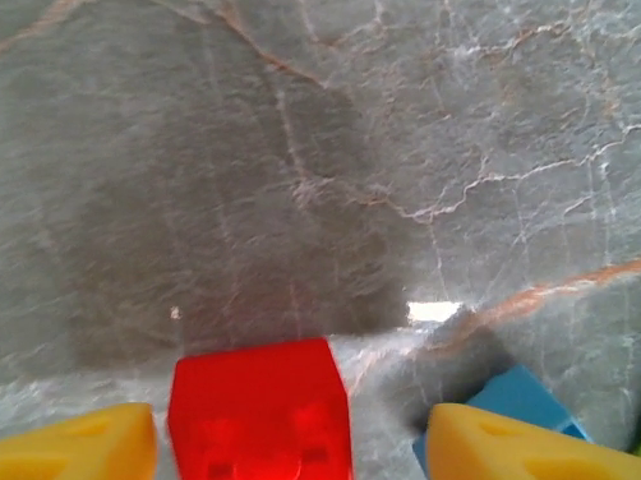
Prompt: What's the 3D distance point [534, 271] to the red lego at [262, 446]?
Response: Around 0.070 meters

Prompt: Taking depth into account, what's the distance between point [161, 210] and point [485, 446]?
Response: Around 0.069 meters

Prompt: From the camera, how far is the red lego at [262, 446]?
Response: Around 0.089 meters

